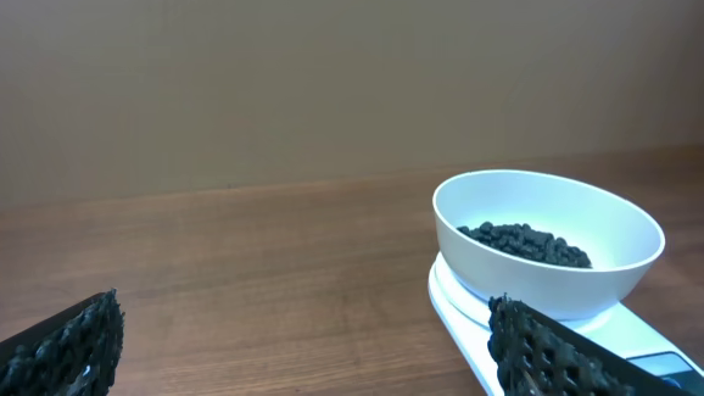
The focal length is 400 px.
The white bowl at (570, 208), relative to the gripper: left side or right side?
right

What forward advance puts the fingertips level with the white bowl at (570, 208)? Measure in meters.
0.258 meters

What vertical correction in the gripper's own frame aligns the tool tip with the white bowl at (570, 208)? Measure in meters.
down by 0.122 meters

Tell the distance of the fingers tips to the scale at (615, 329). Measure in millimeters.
334 millimeters

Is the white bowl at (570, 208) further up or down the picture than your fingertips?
up

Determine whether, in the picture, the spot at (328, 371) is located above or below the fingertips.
below

